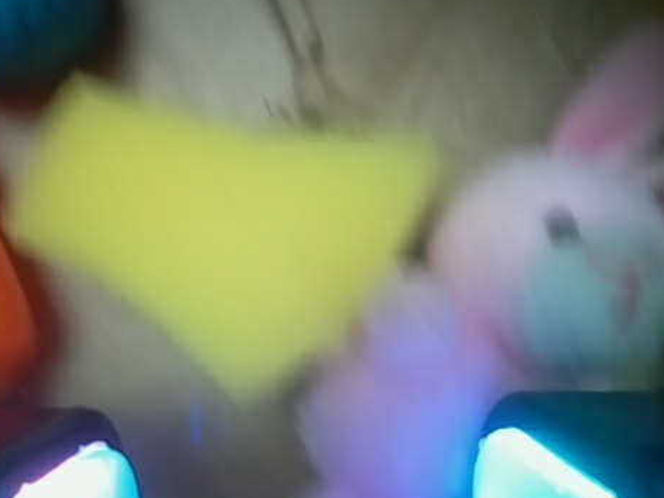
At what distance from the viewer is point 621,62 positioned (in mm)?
94

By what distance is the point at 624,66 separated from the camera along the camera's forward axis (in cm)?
9.4

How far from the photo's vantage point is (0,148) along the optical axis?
0.267 feet

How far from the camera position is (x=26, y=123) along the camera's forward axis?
0.270ft

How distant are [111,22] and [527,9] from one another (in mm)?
80

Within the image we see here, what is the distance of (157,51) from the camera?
0.085 metres

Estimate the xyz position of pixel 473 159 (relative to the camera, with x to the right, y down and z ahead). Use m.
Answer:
(0.027, -0.017, 0.093)

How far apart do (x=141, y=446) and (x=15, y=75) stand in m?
0.068

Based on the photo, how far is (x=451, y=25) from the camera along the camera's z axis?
94 mm

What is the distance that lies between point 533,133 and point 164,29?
0.073 metres

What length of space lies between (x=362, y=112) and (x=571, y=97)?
0.138ft

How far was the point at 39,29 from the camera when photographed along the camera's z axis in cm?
6.9

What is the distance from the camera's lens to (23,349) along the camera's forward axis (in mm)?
73

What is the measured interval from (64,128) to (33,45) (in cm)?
1.5

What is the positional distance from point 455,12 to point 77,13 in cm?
6.9

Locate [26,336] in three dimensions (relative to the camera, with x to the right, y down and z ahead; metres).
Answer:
(-0.051, 0.014, 0.073)

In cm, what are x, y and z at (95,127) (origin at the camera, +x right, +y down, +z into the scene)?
(-3.6, -1.9, 7.0)

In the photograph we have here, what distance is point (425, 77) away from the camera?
0.305ft
